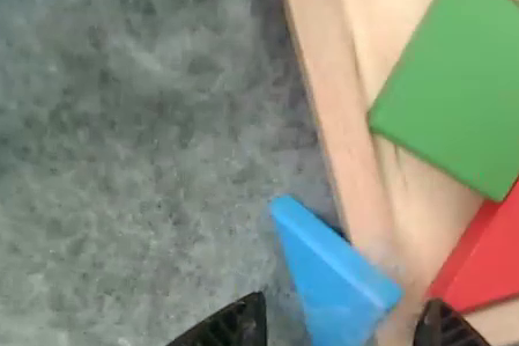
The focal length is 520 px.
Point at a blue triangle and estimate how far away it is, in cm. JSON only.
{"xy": [325, 270], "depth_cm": 12.3}
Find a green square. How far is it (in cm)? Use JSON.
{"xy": [480, 79], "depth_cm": 11.7}
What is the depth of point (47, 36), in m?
0.113
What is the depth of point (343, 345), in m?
0.131
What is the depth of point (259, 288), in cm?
13.2
